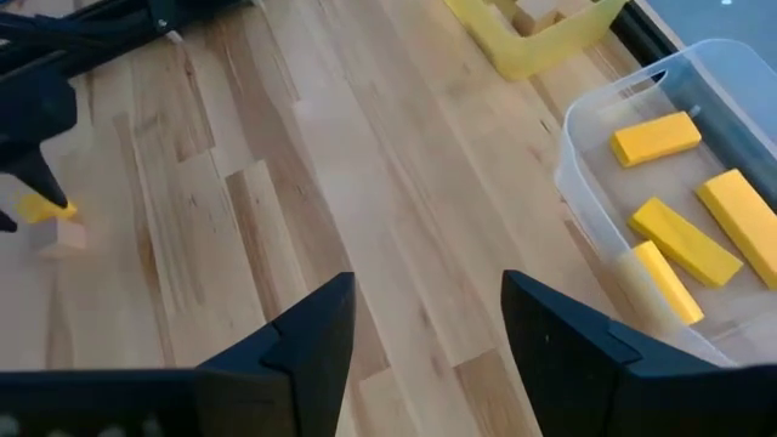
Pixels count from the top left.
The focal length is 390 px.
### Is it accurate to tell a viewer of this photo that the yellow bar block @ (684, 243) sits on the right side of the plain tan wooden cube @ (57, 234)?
Yes

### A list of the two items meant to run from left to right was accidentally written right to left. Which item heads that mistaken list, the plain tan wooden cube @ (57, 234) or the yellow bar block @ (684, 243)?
The yellow bar block

